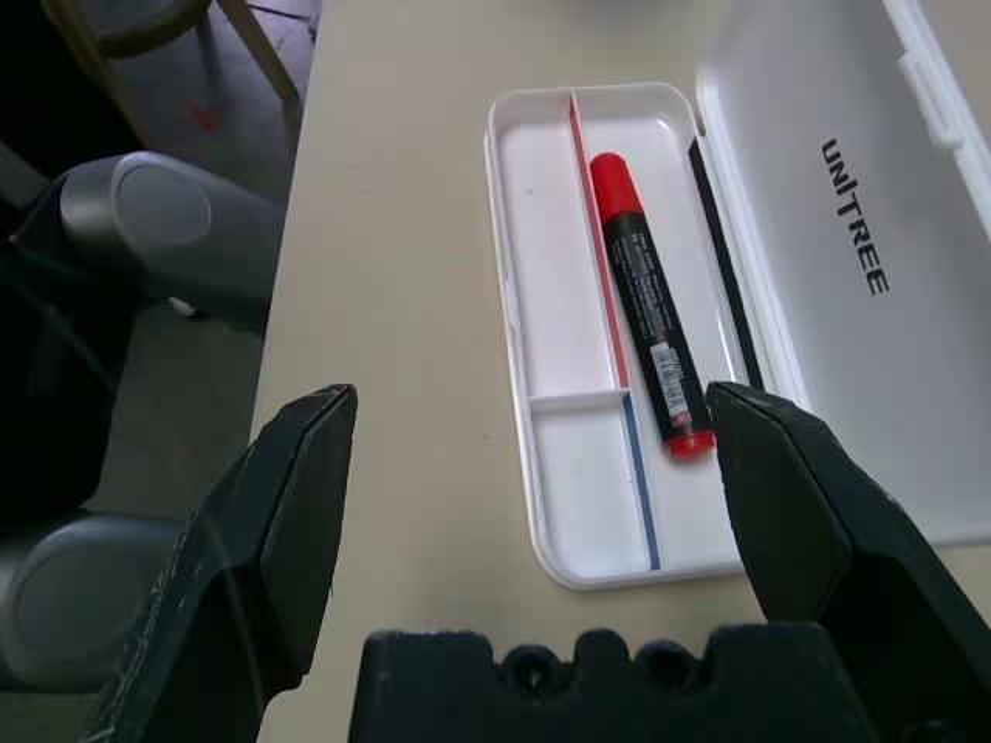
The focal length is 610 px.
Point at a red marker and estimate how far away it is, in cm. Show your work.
Position in the image: (649, 332)
Endpoints: (625, 313), (671, 299)
Size in pixels = √((671 - 625)² + (313 - 299)²) = 48 px
Actual size ≈ 1.7 cm
Distance from the camera = focal length × actual size / size in pixels = 610 × 1.7 / 48 = 21.6 cm
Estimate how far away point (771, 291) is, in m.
0.219
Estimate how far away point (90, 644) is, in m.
0.308
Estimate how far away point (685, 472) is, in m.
0.208
